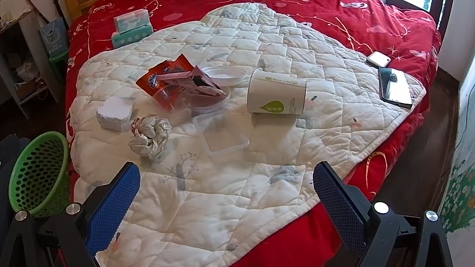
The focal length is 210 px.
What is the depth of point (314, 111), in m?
0.331
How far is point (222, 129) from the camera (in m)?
0.339
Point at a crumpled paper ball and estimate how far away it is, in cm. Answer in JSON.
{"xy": [150, 137], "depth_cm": 28.6}
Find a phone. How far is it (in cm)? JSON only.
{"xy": [395, 91], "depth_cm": 35.7}
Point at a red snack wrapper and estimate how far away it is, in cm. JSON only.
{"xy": [164, 78], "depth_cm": 30.9}
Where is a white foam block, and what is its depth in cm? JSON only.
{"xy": [115, 112], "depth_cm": 33.7}
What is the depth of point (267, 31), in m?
0.660
